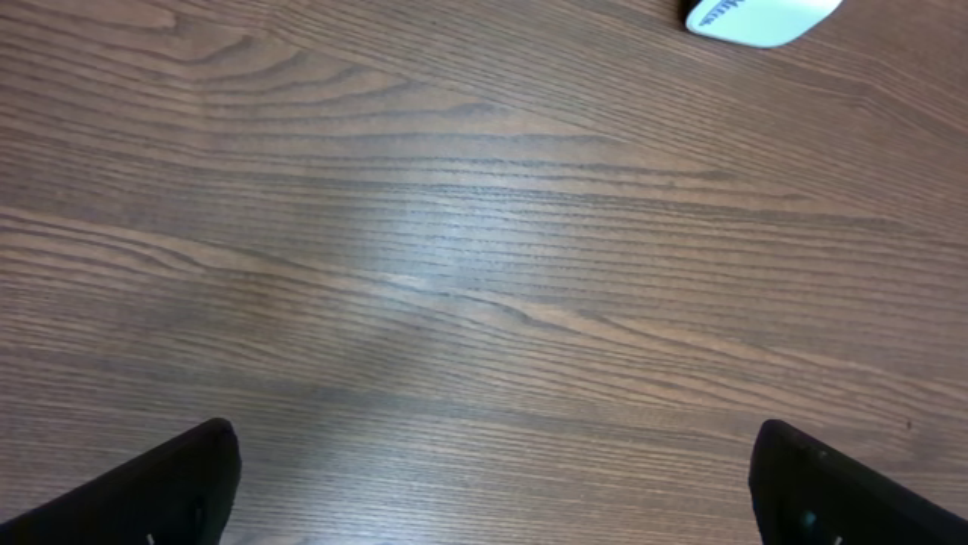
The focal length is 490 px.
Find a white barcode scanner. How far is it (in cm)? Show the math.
Pixel: (761, 23)
Endpoints: (687, 24), (814, 24)
Size in the image = 814 - 687 = 127 px
Real size ~ 8.2 cm
Distance from the camera = focal length * real size / size in the image = 490 * 8.2 / 127 = 31.6 cm
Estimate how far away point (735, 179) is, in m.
0.36
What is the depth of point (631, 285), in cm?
34.2
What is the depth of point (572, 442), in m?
0.33
